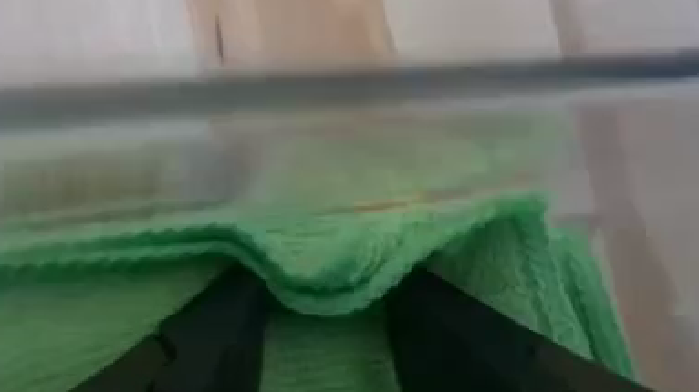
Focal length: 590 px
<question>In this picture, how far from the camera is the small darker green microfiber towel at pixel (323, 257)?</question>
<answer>around 0.103 m</answer>
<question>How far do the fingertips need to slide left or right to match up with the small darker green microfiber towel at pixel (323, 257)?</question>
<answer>left: 0.001 m</answer>
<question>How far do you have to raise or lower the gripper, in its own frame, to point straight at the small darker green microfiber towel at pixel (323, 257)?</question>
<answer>up: 0.008 m</answer>
